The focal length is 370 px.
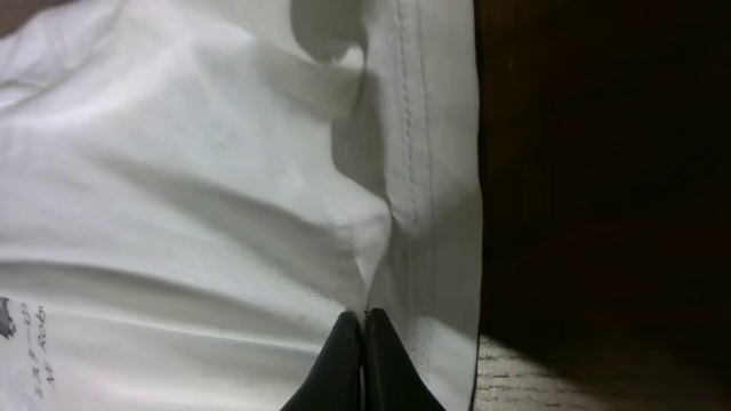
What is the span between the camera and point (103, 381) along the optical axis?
0.569ft

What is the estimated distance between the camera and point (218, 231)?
0.132 m

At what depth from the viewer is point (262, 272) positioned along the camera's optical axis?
0.125 m

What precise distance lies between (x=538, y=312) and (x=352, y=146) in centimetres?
6.5

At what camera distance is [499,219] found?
0.091 m

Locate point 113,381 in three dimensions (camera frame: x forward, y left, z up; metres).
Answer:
(0.170, 0.115, -0.083)

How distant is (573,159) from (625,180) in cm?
1.1

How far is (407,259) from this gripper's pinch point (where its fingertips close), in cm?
2.4

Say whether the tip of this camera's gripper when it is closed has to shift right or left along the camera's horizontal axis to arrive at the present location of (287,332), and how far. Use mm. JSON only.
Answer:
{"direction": "left", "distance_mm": 25}

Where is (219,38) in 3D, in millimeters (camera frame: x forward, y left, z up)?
(124, 48, 56)

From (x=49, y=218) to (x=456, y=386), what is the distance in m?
0.200

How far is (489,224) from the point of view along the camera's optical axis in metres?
0.093

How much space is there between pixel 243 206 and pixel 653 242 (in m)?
0.112

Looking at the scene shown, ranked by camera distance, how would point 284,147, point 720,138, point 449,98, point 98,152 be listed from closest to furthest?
point 720,138, point 449,98, point 284,147, point 98,152

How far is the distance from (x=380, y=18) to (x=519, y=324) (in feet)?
0.283

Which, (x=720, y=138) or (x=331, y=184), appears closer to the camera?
(x=720, y=138)

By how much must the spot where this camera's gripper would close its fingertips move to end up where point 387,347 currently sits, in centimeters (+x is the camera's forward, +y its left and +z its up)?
(-2.2, -0.5, 0.7)

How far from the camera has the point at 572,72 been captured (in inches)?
3.12

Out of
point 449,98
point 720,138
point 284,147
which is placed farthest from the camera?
point 284,147

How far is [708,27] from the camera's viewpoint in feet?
0.222

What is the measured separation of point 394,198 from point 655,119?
59 millimetres

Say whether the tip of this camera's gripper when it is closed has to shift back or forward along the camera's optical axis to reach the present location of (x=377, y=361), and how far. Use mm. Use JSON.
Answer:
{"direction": "back", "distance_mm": 27}

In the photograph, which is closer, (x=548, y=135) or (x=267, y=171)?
(x=548, y=135)

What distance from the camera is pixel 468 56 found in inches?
3.53

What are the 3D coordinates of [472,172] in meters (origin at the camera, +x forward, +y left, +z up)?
(0.093, -0.028, 0.008)

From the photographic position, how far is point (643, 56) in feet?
0.238
